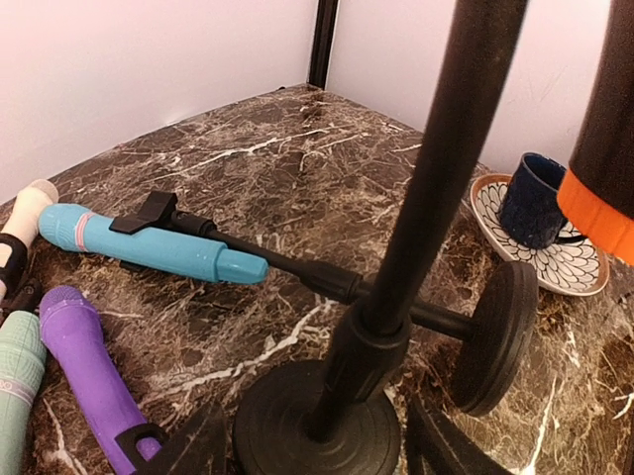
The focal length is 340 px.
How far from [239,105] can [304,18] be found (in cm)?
25.1

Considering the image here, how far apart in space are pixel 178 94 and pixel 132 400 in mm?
476

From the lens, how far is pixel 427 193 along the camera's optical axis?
0.060 metres

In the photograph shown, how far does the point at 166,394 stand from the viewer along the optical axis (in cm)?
20.5

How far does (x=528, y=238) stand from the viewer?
33.6cm

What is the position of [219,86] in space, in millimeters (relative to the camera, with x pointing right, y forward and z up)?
(-157, 544, 269)

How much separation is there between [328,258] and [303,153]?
0.187 m

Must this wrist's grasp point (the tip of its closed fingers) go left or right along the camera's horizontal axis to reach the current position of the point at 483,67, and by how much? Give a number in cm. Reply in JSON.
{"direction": "right", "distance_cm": 2.4}

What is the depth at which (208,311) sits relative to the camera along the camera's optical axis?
0.259 meters

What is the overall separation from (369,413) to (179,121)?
0.517m

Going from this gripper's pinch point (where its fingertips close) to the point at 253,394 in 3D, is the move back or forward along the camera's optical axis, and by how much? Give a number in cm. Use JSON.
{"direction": "forward", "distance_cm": 10.8}

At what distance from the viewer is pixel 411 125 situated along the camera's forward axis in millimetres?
636

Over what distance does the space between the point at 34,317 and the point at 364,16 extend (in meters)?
0.709

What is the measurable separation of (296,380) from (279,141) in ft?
1.126

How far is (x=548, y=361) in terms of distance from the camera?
0.247m

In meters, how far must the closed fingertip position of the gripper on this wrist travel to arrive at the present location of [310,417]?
0.098

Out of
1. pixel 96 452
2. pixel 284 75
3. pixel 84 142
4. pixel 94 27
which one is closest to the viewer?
pixel 96 452

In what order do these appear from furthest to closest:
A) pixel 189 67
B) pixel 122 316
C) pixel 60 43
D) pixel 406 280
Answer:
pixel 189 67 > pixel 60 43 > pixel 122 316 > pixel 406 280

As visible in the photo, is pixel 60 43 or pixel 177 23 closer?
pixel 60 43

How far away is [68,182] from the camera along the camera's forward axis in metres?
0.353

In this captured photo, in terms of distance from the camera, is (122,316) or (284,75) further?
(284,75)

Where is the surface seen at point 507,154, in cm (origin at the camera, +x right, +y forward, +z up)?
(35.7, 52.5, 15.1)

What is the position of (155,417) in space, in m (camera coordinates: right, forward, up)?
(-0.103, 0.191, -0.120)

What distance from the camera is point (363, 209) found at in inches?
14.64

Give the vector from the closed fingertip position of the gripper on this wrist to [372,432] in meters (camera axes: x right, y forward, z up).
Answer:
(0.038, 0.095, -0.068)

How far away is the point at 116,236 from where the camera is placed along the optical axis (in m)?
0.246

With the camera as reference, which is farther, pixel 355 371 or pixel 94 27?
pixel 94 27
